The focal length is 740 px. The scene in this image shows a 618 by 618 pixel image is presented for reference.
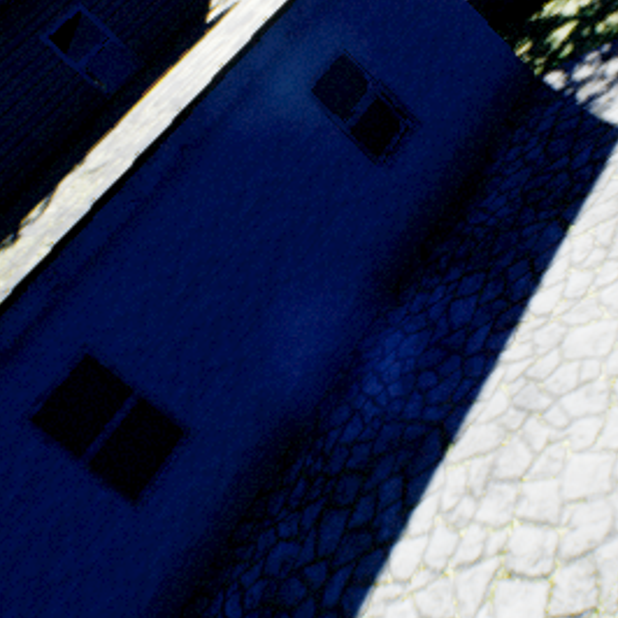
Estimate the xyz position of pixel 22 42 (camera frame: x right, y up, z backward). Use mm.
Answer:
(-4970, 4659, -12505)

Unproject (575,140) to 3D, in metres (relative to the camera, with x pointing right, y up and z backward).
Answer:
(3.10, 1.98, -8.35)

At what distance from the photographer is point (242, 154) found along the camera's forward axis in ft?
28.9

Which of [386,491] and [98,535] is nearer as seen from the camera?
[386,491]

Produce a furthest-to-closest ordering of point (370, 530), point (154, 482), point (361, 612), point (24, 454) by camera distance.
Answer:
point (154, 482)
point (24, 454)
point (370, 530)
point (361, 612)

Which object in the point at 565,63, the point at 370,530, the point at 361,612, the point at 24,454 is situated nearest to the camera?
the point at 361,612

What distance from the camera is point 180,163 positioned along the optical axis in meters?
8.47

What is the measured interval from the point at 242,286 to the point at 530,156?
389 centimetres

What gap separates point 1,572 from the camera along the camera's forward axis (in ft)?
24.9

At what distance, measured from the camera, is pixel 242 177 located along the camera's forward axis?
8.79m

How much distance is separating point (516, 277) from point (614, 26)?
479 centimetres

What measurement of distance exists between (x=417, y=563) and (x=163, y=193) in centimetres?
475

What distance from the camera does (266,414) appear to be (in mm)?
8800

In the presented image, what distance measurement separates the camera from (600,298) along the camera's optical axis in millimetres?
6109

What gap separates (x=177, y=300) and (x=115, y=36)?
7.17 meters

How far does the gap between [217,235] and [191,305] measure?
856 mm

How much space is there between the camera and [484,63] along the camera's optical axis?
34.4 feet

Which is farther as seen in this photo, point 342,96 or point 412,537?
point 342,96

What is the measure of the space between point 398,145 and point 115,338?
4.45 meters

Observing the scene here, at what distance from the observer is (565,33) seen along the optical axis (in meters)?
11.0

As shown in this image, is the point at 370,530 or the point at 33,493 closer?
the point at 370,530

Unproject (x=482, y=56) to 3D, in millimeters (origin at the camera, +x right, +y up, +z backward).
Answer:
(2566, 3744, -10467)

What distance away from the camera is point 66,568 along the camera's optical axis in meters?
7.85
